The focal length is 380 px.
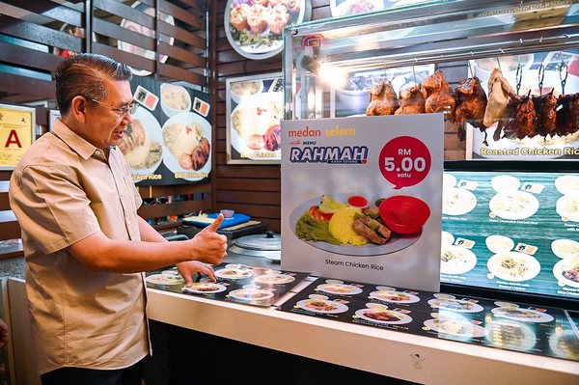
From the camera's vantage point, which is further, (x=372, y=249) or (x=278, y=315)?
(x=372, y=249)

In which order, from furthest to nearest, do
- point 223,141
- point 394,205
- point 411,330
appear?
point 223,141 > point 394,205 > point 411,330

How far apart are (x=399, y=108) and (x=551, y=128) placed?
0.55 meters

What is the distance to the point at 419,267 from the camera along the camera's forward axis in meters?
1.42

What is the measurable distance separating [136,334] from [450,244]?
1205mm

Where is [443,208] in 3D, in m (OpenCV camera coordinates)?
(0.59, 0.06, 1.46)

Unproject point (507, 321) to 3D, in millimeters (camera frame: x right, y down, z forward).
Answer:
(653, 388, 1139)

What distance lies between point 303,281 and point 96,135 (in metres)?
0.93

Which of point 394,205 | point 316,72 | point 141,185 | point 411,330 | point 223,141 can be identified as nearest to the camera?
point 411,330

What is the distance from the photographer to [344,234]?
1.55m

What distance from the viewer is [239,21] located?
273 centimetres

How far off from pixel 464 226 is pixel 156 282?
1.23 m

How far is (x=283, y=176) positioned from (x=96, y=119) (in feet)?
2.52

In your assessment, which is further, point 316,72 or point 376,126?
point 316,72

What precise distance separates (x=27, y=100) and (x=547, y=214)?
2465 millimetres

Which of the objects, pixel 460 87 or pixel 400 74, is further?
pixel 400 74

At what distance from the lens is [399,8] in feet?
4.78

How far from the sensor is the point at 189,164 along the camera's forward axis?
282 centimetres

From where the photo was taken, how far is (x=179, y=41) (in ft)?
9.44

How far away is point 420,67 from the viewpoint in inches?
81.9

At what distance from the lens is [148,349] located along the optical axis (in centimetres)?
142

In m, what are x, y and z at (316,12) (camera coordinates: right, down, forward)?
(0.18, -1.22, 2.58)

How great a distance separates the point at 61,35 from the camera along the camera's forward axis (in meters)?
2.03
